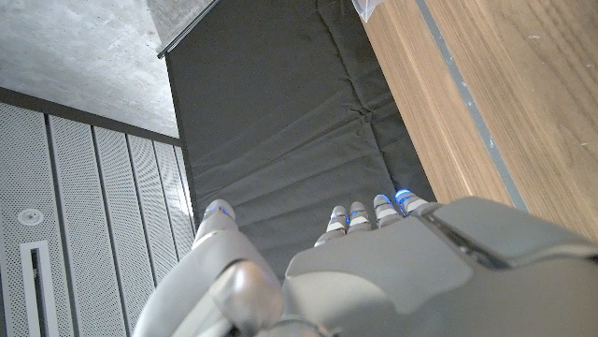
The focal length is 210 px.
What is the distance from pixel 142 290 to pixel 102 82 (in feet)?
3.63

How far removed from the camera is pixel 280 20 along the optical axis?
0.77 meters

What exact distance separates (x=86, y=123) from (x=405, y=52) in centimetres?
177.1

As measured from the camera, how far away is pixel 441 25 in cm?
25.3

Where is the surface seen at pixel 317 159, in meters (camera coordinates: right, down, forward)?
(0.057, -0.059, 0.691)

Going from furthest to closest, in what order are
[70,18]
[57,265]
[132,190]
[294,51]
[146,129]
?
[146,129]
[132,190]
[57,265]
[70,18]
[294,51]

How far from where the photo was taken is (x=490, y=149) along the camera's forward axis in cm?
24.4

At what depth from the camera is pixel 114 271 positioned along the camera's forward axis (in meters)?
1.13

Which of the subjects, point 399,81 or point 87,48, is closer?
point 399,81

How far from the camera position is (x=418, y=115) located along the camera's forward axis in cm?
41.6

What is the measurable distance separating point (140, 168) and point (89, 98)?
468 millimetres

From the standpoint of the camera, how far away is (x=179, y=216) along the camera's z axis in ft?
5.41

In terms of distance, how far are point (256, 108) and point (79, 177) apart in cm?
113.8

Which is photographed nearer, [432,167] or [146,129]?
[432,167]

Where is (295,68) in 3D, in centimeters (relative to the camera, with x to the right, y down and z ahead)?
(-1.5, -35.8, 73.4)

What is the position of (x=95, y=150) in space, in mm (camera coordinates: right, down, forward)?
(-1258, -162, 1275)

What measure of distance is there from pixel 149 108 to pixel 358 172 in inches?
60.84

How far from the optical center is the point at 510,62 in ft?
0.59

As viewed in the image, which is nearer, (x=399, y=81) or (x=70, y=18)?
(x=399, y=81)

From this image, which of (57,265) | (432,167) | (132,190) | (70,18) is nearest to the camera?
(432,167)

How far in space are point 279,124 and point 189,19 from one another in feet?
2.41

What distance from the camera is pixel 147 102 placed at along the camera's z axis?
4.586ft

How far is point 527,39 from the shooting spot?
161 millimetres
